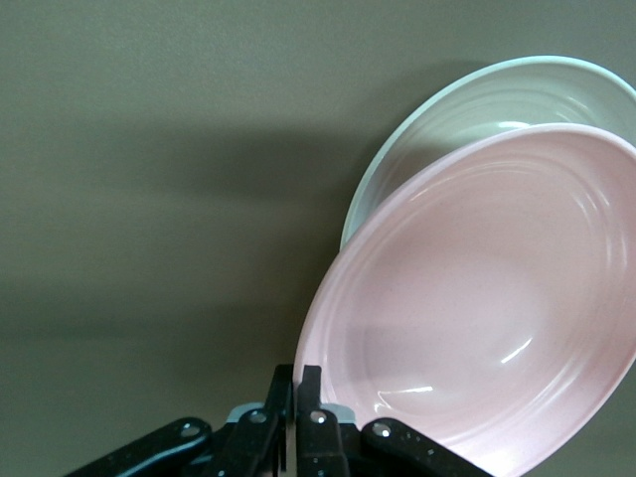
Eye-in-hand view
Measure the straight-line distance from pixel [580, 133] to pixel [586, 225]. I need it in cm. 4.3 cm
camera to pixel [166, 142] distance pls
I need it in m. 0.179 m
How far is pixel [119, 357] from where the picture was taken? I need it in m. 0.213 m
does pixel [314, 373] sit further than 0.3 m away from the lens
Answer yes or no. no
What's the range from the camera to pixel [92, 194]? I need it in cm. 18.1 cm
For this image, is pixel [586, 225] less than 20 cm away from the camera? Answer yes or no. yes
